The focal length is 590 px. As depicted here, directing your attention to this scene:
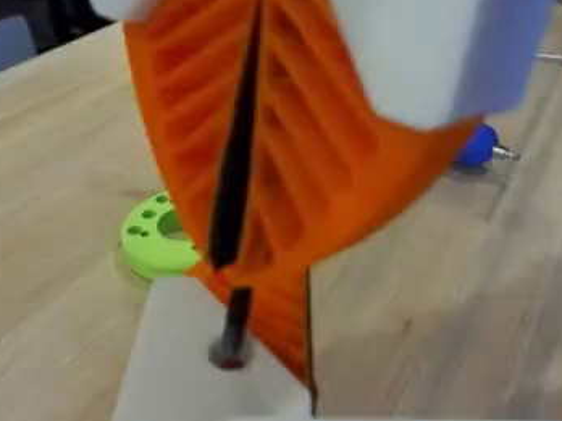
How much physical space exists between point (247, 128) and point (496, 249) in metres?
0.342

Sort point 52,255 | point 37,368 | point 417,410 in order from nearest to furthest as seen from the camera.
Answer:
1. point 417,410
2. point 37,368
3. point 52,255

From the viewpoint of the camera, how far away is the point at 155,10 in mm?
142

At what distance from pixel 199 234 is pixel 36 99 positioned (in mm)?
530

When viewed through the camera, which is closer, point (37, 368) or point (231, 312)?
point (231, 312)

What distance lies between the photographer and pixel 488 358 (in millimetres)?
354

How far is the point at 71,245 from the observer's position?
0.437m

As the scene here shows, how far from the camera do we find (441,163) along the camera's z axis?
116mm

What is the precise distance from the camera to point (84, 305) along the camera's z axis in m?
0.389

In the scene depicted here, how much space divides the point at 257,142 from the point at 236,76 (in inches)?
0.65

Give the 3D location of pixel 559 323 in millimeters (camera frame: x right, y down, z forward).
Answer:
(182, 74, 375)

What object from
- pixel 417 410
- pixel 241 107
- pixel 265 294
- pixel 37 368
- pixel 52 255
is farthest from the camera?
pixel 52 255

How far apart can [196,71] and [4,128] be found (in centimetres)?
49.6

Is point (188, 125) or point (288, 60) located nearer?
point (288, 60)

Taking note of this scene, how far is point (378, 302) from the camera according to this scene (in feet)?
1.281

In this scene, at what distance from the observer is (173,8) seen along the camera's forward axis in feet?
0.456

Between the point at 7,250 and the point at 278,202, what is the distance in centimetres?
35.8

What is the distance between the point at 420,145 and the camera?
108 mm

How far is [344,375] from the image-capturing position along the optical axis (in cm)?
34.5

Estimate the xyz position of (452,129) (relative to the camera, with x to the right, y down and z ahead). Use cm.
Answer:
(3.2, -1.5, 10.7)

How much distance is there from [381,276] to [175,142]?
286mm

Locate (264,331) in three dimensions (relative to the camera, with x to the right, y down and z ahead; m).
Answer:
(-0.004, 0.030, 0.146)

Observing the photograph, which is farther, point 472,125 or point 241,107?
point 241,107
